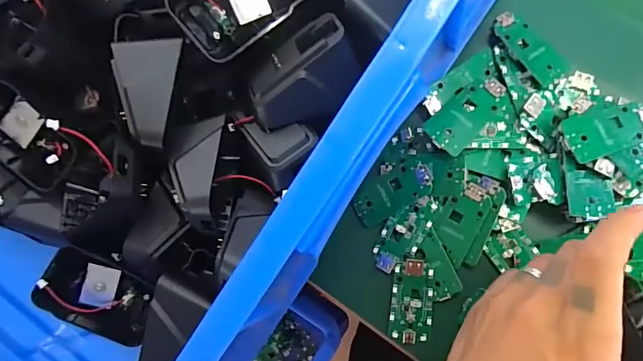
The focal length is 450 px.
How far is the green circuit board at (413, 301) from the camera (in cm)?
33.8
